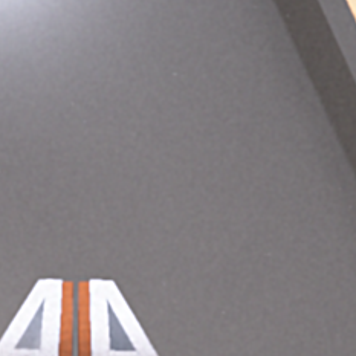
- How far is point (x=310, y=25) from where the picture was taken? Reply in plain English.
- It's about 19.9 centimeters away.
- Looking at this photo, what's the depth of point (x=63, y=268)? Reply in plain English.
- About 19.8 centimeters from the camera.
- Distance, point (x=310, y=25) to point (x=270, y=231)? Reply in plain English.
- It's about 6.2 centimeters.
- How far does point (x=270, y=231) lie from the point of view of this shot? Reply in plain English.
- It's roughly 21.4 centimeters from the lens.
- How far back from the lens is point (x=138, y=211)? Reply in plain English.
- Approximately 20.3 centimeters.
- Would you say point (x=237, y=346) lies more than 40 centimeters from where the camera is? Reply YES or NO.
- NO.
